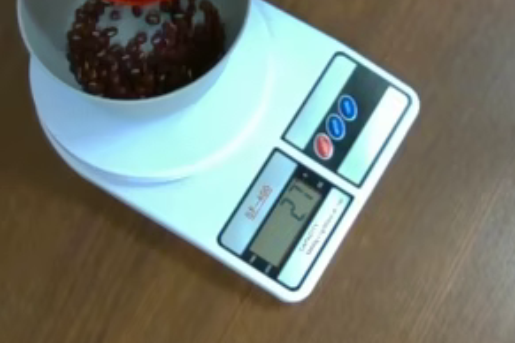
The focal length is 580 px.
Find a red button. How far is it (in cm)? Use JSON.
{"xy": [322, 144], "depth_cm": 34.3}
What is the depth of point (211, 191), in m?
0.335
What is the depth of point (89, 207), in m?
0.361
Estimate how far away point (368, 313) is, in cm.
34.3
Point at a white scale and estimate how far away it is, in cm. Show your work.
Pixel: (252, 168)
Endpoints: (147, 214), (275, 7)
Size in pixels = √((275 − 147)² + (214 − 7)²) = 243 px
Actual size ≈ 15.3 cm
Depth = focal length × actual size / size in pixels = 580 × 15.3 / 243 = 36.5 cm
